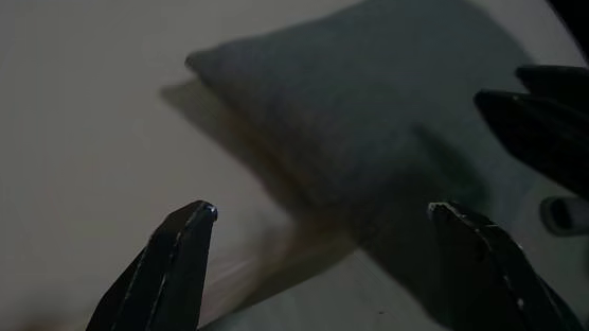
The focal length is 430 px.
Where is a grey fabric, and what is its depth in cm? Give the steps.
Pixel: (357, 94)
Edge pixels: (308, 22), (512, 213)
Size in pixels = √((512 − 308)² + (213 − 22)²) = 279 px
Physical size ≈ 22.6 cm
Depth = focal length × physical size ÷ size in pixels = 430 × 22.6 ÷ 279 = 34.8 cm
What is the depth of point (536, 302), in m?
0.07
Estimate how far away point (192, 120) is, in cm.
38.4
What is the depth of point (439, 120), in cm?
33.9
